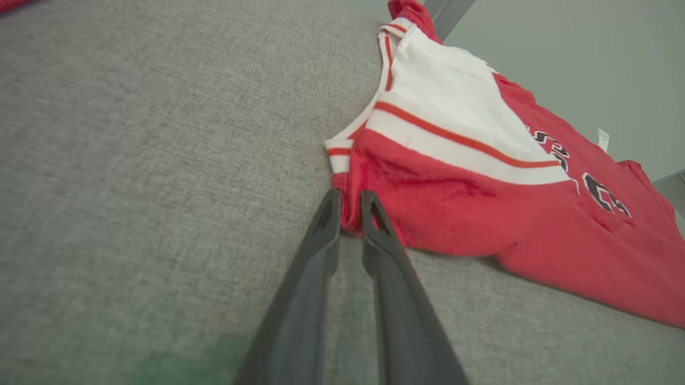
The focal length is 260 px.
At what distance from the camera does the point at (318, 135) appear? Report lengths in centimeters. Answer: 12.0 centimeters
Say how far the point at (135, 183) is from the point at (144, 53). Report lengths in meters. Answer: 0.063 meters
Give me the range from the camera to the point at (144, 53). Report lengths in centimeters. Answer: 10.6 centimeters
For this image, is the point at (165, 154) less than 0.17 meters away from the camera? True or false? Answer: true
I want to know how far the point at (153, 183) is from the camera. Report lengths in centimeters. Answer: 8.2 centimeters
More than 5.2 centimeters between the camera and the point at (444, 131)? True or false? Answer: true
